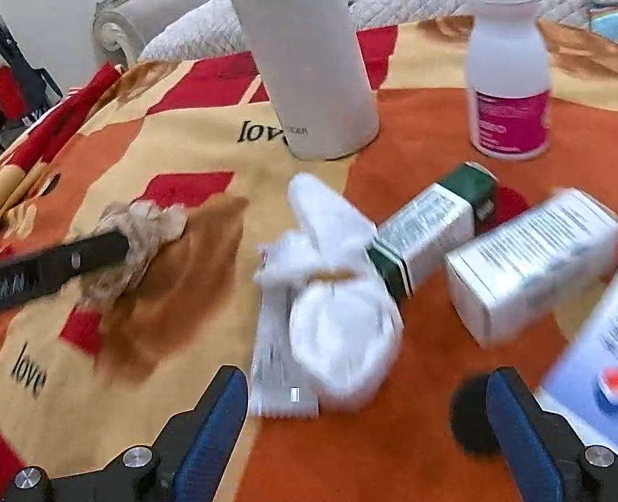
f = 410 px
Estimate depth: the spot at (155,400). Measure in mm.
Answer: 186
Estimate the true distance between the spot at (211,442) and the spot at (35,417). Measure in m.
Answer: 0.208
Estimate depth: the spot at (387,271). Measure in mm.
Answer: 164
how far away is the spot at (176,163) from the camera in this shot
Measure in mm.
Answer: 324
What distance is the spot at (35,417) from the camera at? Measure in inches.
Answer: 8.1
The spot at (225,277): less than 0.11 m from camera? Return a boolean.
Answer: False
